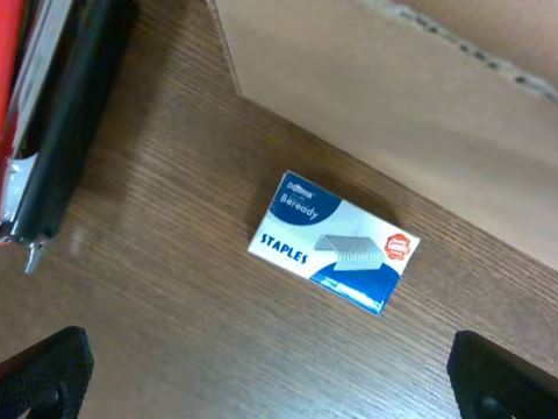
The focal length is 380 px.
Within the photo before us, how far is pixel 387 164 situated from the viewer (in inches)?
5.22

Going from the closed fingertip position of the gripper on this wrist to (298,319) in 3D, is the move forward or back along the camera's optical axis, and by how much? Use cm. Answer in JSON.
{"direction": "forward", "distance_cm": 5.3}

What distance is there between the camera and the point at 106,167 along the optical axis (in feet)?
0.464

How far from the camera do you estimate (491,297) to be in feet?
0.489

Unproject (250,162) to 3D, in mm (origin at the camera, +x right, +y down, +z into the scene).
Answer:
(-11, -18, 143)

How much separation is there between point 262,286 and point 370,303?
0.041 m

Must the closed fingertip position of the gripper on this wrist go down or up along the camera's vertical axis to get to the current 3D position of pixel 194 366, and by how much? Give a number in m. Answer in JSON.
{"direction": "down", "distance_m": 0.027}

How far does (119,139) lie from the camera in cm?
14.1

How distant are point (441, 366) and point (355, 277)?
0.058m

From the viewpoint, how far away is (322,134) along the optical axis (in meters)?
0.136

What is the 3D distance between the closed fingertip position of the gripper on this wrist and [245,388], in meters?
0.066

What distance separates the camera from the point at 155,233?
0.144 meters

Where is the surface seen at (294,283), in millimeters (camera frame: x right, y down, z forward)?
(6, 29, 147)

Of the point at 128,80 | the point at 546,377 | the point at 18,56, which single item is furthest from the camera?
the point at 128,80

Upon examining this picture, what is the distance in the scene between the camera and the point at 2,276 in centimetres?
14.3

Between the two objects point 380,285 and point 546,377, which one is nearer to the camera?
point 546,377

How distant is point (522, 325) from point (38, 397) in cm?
16.3

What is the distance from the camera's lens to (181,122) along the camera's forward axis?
0.141 meters

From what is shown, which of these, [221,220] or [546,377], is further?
[221,220]

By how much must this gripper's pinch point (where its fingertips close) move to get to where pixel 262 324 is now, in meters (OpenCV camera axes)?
(-0.004, 0.010, 0.052)

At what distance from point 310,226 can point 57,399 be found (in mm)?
85

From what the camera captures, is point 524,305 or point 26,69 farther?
point 524,305

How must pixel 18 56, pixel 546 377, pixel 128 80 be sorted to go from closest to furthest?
pixel 546 377 → pixel 18 56 → pixel 128 80

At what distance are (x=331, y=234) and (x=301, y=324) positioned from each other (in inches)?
1.63

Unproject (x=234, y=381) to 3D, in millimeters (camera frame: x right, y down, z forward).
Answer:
(-18, 68, 148)

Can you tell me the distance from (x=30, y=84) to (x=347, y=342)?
146 millimetres

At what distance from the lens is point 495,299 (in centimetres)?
14.9
